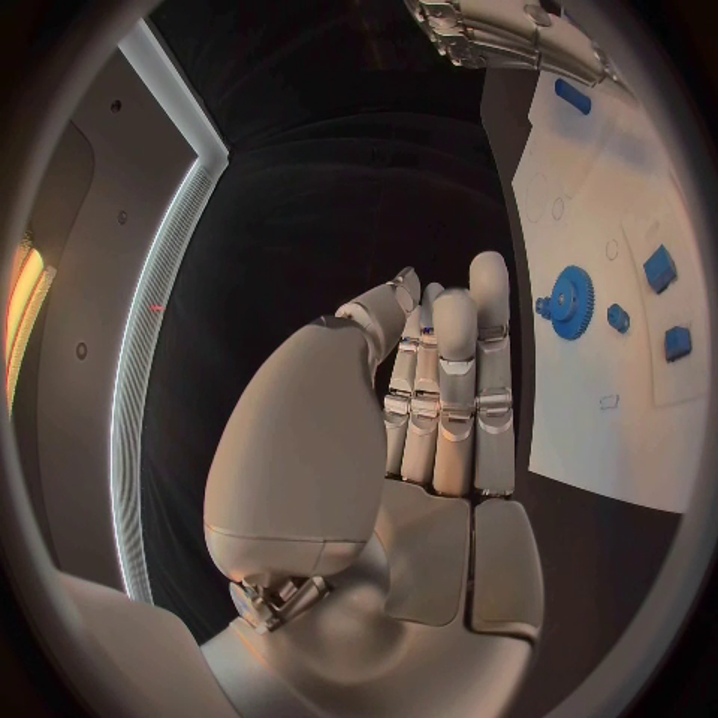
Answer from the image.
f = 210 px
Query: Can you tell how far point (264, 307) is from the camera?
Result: Approximately 27 in
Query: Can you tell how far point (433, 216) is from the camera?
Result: Approximately 23 in
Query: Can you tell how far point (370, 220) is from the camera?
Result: Approximately 25 in
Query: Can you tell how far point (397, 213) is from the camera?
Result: Approximately 24 in
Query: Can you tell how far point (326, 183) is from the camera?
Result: Approximately 28 in
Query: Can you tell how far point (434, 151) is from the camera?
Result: Approximately 25 in
